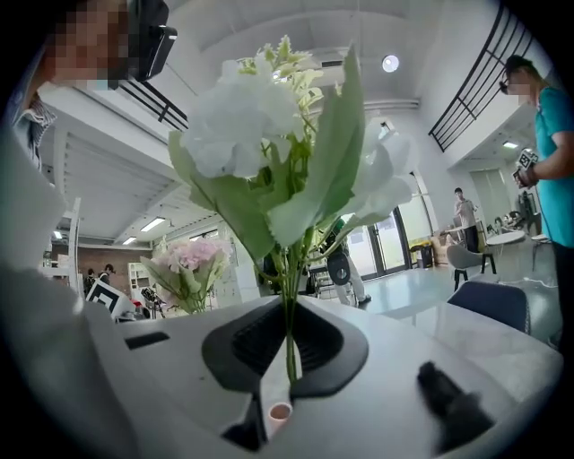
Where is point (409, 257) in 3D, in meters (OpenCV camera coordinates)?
(3.054, 0.735, 2.797)

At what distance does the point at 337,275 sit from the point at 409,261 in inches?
99.19

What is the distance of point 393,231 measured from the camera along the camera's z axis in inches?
120.53

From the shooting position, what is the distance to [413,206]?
10.006ft

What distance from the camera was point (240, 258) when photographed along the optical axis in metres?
3.072

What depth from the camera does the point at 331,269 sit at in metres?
1.918

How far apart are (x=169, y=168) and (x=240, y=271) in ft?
8.114

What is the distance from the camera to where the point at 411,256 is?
279.4 centimetres

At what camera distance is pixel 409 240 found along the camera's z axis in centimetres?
294.5

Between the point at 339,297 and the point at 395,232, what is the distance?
2.480 metres

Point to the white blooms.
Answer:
[261,125]

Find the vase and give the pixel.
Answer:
(280, 411)

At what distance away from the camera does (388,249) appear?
3.015m

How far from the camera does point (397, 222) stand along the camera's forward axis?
305.5 cm

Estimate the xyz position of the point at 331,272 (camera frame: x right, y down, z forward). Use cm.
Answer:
(60.2, 64.8, 190.9)

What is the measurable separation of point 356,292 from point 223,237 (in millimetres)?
3607
